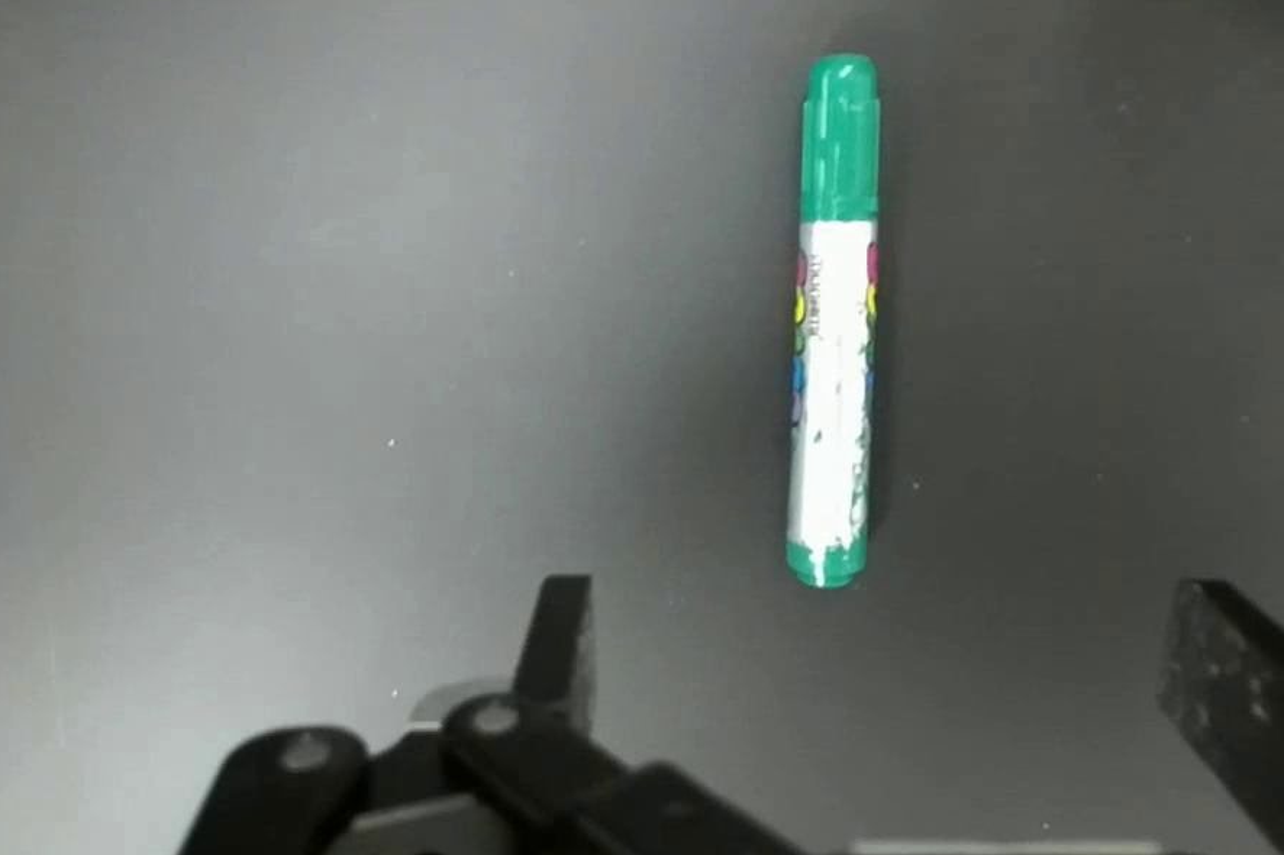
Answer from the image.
object length the marker at pixel (834,370) ... 5 in
